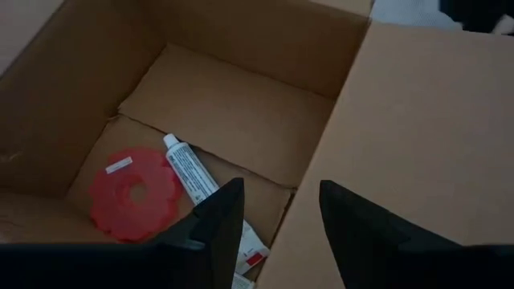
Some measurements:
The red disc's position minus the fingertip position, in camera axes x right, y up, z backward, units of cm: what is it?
[-17.2, -7.4, -21.9]
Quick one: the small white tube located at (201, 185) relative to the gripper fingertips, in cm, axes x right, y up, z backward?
[-8.2, -2.9, -21.5]
